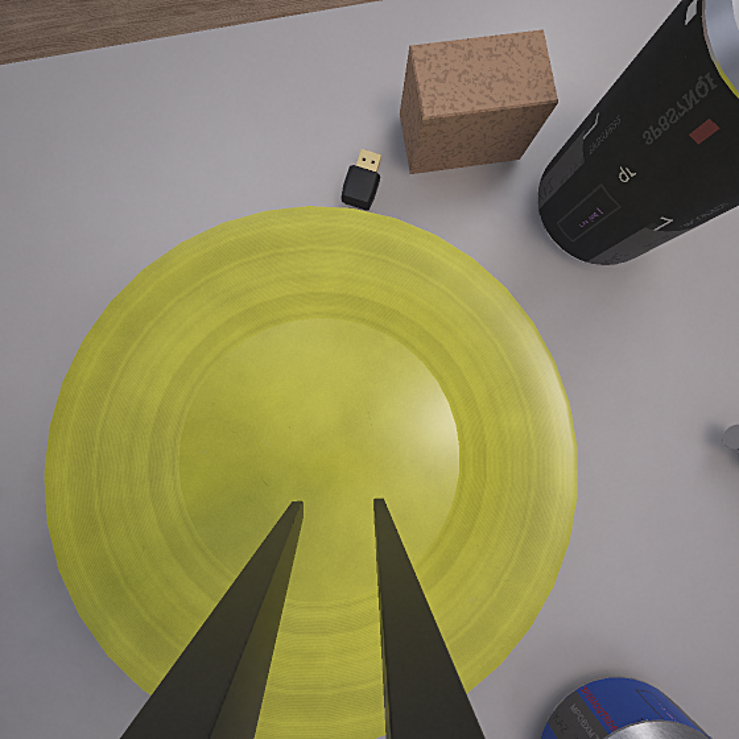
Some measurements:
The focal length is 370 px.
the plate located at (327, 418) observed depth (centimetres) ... 19.7
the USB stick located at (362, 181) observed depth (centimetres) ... 20.1
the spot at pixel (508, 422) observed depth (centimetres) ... 19.1
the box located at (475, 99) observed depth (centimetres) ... 17.1
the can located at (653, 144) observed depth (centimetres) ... 13.4
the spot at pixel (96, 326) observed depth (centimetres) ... 18.0
